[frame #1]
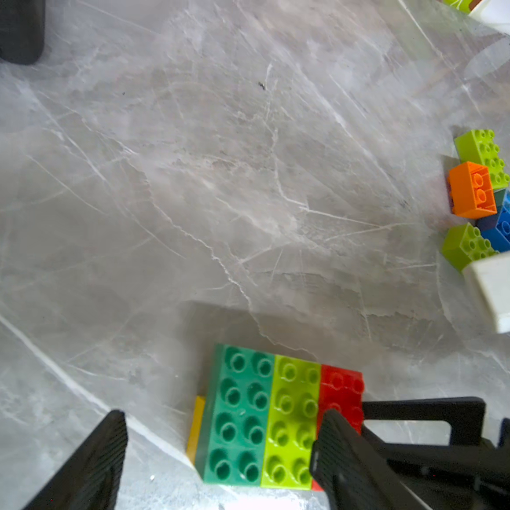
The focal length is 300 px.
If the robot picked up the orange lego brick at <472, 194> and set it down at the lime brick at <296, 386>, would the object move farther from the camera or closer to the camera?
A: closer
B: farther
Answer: A
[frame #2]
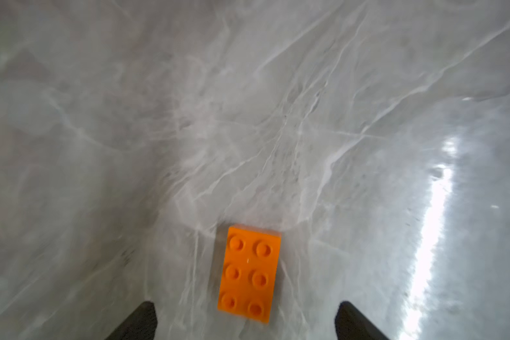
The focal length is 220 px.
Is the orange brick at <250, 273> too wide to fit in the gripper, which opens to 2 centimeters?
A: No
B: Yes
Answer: B
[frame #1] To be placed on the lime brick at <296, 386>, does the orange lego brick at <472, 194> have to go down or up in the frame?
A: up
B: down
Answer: B
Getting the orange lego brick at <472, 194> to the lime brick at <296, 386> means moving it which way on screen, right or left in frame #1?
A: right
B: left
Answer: B
